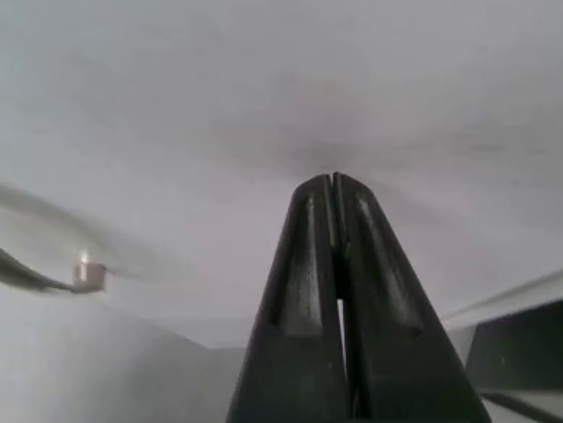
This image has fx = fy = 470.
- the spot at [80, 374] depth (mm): 931
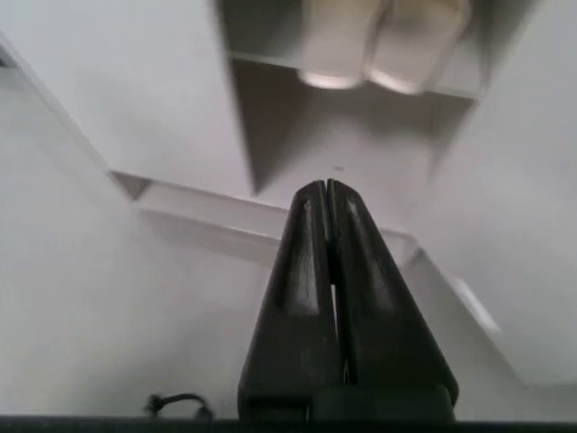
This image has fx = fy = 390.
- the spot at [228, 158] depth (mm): 623
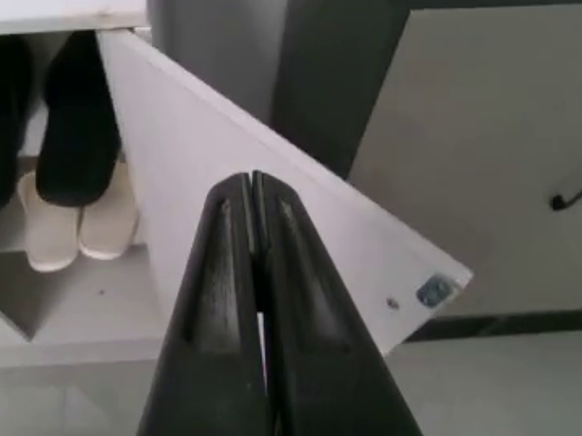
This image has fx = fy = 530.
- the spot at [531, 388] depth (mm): 1218
